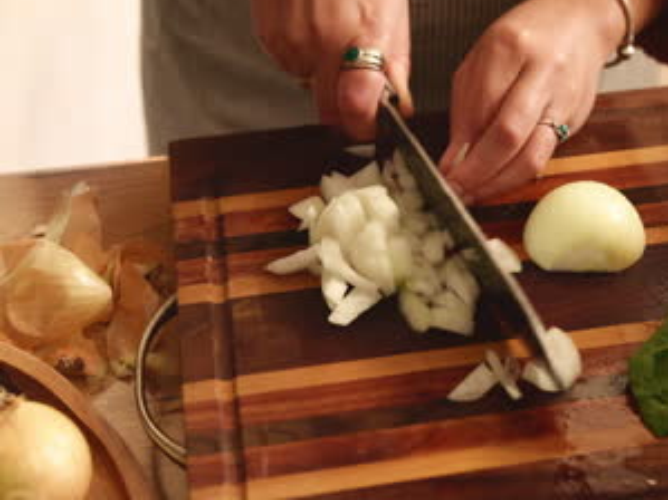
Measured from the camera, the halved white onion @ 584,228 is 103.1cm away.
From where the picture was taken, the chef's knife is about 99.7cm away.
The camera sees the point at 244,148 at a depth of 111.9cm.
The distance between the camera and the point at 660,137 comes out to 114.3cm.
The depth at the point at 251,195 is 109.1cm.
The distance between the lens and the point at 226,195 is 109.1cm.
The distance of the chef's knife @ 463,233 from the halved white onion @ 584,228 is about 8.3cm.
